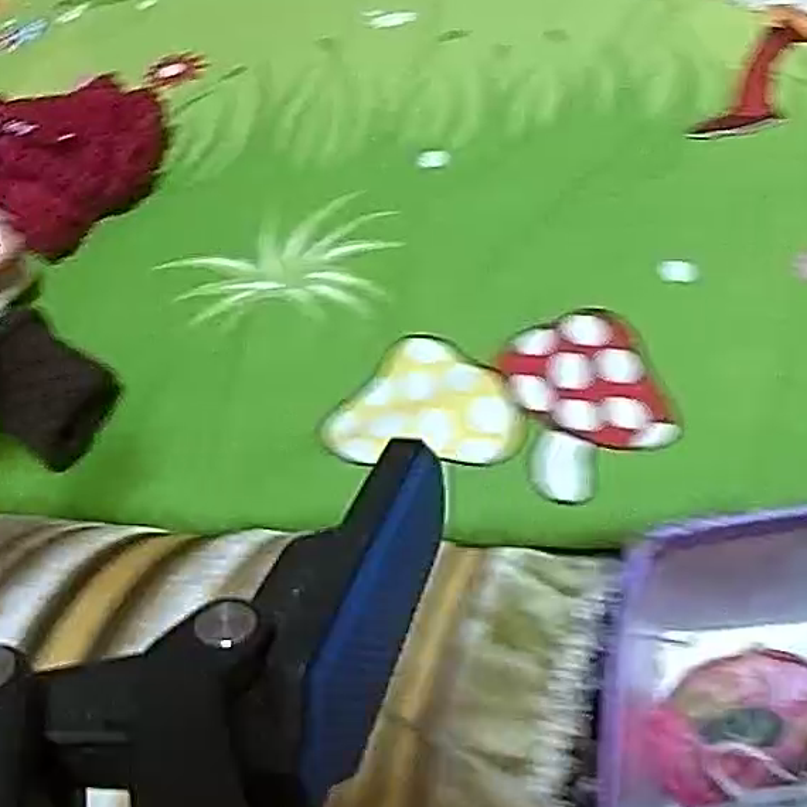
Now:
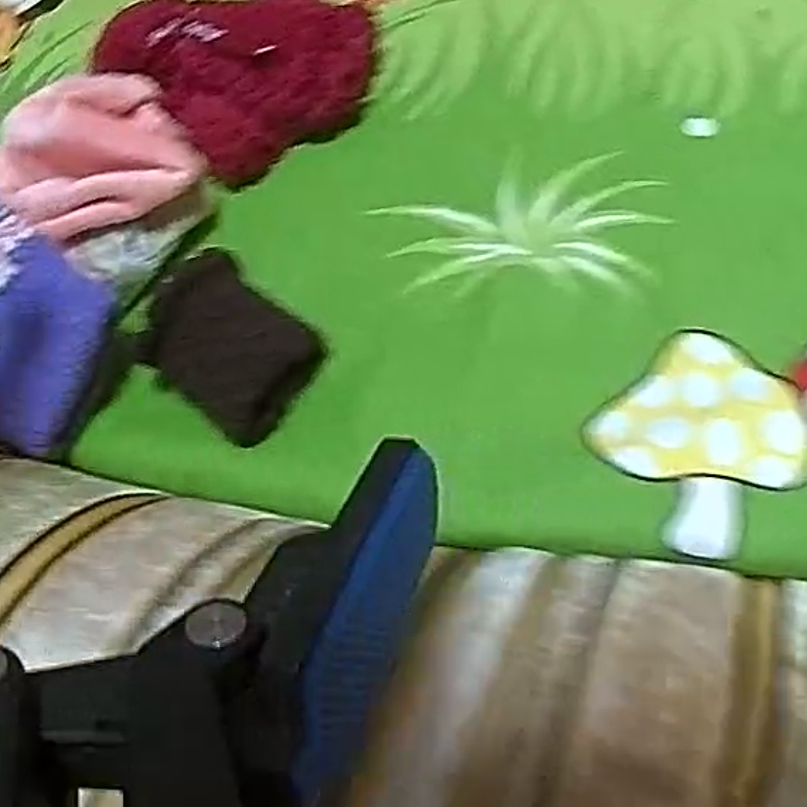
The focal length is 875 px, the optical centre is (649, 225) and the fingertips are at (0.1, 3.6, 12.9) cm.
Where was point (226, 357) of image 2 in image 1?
[33, 398]
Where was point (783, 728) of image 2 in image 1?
[455, 664]
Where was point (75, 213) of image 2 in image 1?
out of view
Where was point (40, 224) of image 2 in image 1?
out of view
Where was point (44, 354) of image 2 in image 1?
out of view
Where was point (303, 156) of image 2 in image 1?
[108, 227]
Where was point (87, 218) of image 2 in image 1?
out of view
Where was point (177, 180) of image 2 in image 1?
[0, 256]
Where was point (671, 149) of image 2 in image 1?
[407, 181]
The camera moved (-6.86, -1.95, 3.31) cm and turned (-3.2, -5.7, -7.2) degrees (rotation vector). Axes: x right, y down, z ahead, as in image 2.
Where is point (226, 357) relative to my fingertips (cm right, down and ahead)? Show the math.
In image 1: (33, 398)
Lens distortion: too large to triangulate
Depth by eye ≈ 23.7 cm
Right of the camera ≈ -12.6 cm
Down from the camera ≈ 4.0 cm
Offset = (right, down, depth) - fingertips = (-12.6, 4.0, 23.7) - (0.1, 3.6, 12.9) = (-12.7, 0.4, 10.8) cm
Between the fingers? no
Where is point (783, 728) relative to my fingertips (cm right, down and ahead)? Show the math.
In image 1: (455, 664)
Lens distortion: too large to triangulate
Depth by eye ≈ 16.6 cm
Right of the camera ≈ 2.9 cm
Down from the camera ≈ 11.0 cm
Offset = (right, down, depth) - fingertips = (2.9, 11.0, 16.6) - (0.1, 3.6, 12.9) = (2.8, 7.4, 3.7) cm
Between the fingers? no
